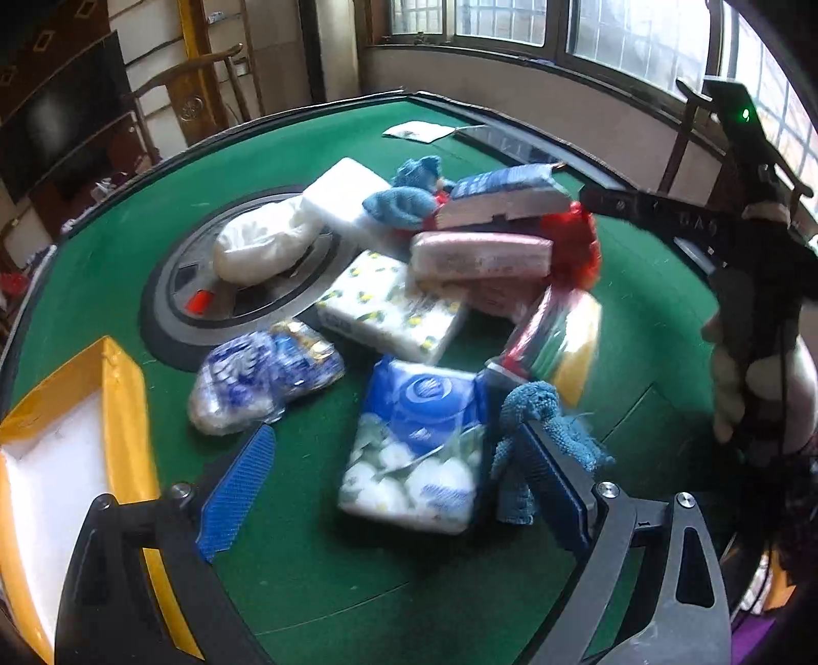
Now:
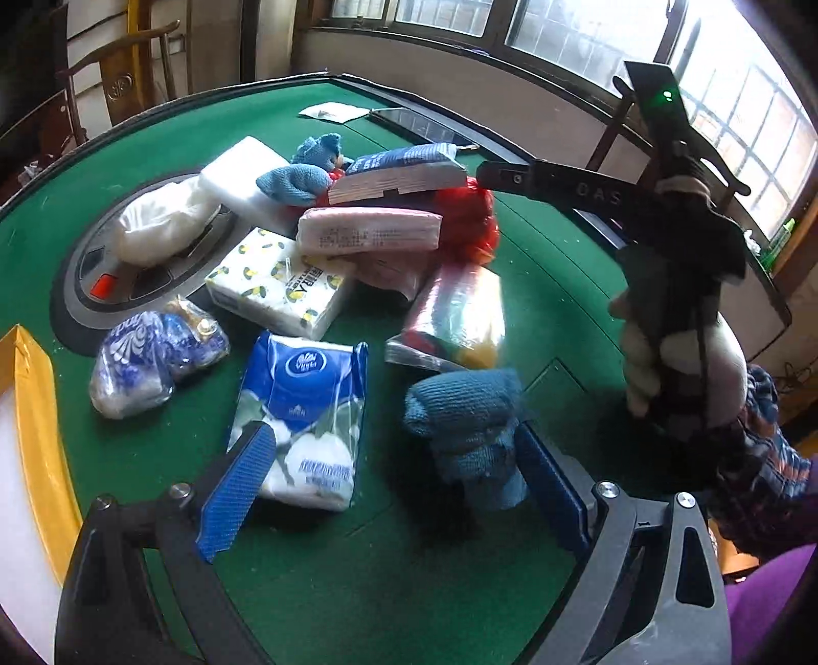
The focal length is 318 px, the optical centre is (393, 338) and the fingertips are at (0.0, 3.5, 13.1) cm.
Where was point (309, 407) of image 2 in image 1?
[432, 432]
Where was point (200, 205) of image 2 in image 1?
[304, 226]
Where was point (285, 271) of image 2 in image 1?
[401, 296]
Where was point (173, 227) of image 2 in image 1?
[276, 247]
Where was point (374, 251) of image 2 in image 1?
[488, 278]
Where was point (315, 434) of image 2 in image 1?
[439, 458]
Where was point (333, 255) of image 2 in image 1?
[449, 280]
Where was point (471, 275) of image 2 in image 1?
[575, 301]
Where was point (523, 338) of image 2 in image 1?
[623, 363]
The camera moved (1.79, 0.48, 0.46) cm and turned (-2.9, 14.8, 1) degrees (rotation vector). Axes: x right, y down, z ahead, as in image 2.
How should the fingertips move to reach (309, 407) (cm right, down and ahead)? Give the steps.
In image 1: (432, 432)
Lens distortion: too large to triangulate
Depth by eye: about 12.1 cm
Right of the camera: about -3.4 cm
Down from the camera: about 2.8 cm
Offset = (right, down, depth) - fingertips = (-3.4, 2.8, 12.1) - (0.0, 3.5, 13.1) = (-3.4, -0.7, -1.0) cm
Is that point where the fingertips would close? maybe
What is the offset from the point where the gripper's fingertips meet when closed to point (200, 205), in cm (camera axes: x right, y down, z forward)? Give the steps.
In image 1: (304, 226)
Lens distortion: too large to triangulate
Depth by eye: about 16.6 cm
Right of the camera: about -12.7 cm
Down from the camera: about -8.7 cm
Offset = (right, down, depth) - fingertips = (-12.7, -8.7, 16.6) - (0.0, 3.5, 13.1) = (-12.7, -12.2, 3.5) cm
Is that point where the fingertips would close? no
